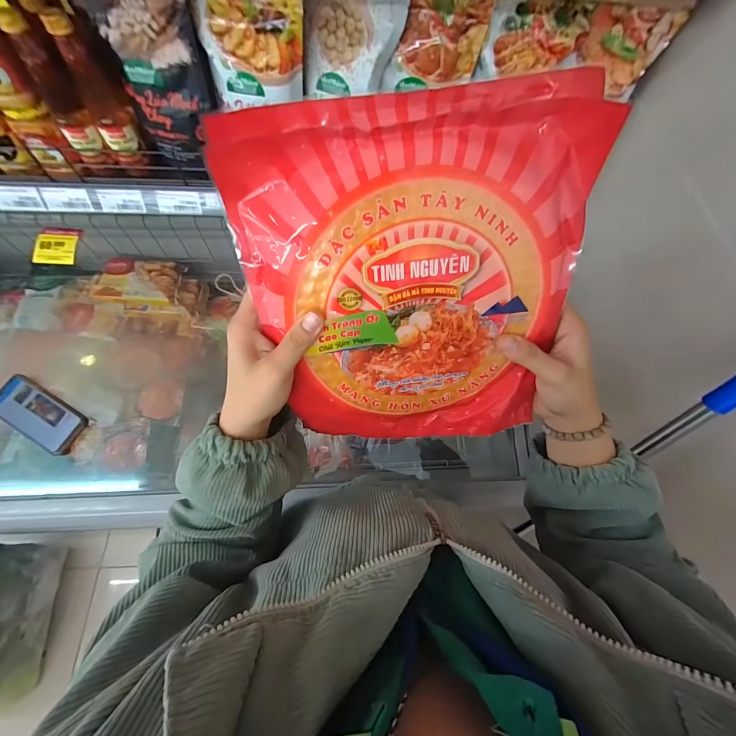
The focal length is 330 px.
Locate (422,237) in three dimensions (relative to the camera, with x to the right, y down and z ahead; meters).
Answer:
(0.037, -0.090, 0.227)

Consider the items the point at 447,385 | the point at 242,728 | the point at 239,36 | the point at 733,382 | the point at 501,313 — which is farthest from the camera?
the point at 239,36

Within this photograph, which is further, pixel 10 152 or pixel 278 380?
pixel 10 152

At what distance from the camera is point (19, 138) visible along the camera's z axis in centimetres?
54.9

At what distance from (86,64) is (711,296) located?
0.958m

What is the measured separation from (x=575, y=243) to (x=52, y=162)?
0.835 m

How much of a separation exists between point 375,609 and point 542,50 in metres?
0.719

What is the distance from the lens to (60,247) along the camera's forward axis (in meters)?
0.704

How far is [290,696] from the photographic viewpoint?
0.153 meters

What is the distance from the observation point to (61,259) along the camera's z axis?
0.709 meters

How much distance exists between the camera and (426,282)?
244mm

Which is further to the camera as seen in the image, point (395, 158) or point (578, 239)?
point (578, 239)

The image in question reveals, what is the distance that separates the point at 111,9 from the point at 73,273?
0.918m

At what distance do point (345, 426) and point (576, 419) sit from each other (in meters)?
0.211

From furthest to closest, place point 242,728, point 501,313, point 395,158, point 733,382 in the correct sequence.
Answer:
1. point 733,382
2. point 501,313
3. point 395,158
4. point 242,728

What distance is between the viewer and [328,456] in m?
0.892

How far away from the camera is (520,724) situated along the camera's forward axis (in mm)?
151

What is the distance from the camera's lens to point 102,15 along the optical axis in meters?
0.454

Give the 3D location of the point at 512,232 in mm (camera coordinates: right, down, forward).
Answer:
(102, -95, 232)

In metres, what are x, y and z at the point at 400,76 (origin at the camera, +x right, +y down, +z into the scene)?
(0.050, -0.451, 0.512)

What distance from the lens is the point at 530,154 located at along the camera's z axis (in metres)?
0.212

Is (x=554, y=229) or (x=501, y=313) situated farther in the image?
(x=501, y=313)

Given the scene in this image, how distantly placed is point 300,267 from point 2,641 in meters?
1.620
